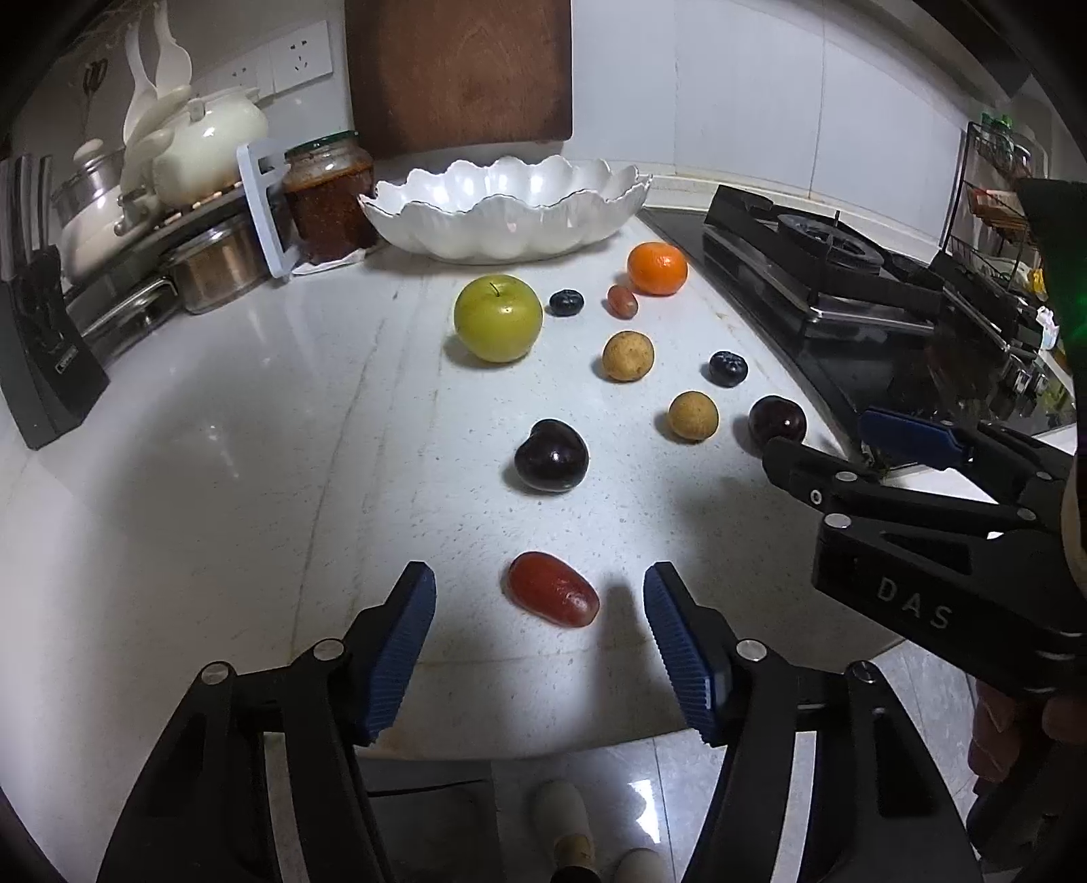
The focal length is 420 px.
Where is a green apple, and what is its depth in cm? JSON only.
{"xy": [496, 314], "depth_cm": 19.9}
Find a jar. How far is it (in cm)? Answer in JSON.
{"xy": [326, 179], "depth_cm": 30.6}
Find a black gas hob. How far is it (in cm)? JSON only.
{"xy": [874, 335], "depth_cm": 25.1}
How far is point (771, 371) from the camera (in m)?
0.221
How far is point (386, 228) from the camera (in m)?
0.292
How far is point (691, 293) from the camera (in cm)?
28.9
